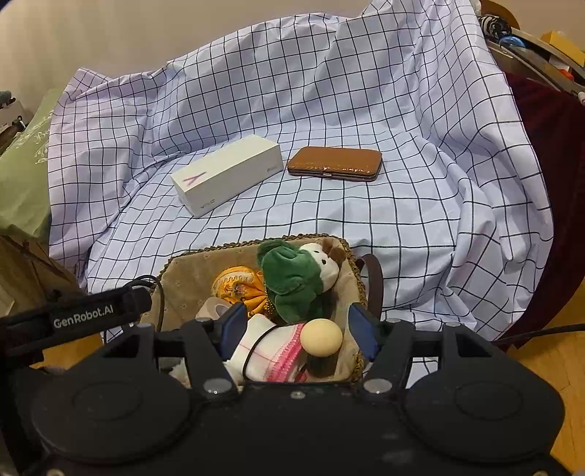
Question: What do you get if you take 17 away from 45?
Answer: Twenty-eight.

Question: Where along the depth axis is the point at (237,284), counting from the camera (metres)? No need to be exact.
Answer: 0.31 meters

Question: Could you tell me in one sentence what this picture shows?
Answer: A black gripper reaches toward a fabric-lined basket of soft toys and other odds and ends, set on a white cloth with a dark grid pattern alongside a white box and a brown case.

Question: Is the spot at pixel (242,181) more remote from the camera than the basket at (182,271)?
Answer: yes

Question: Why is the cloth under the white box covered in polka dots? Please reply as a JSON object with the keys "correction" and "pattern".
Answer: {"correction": "The cloth doesn't have polka dots.", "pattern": "dark grid lines on white"}

